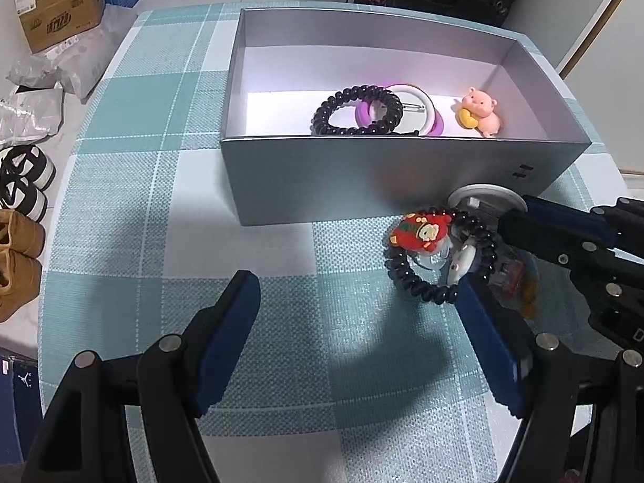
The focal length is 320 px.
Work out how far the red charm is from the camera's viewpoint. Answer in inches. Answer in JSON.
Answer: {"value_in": 6}
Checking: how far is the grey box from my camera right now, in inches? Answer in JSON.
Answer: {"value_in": 7}
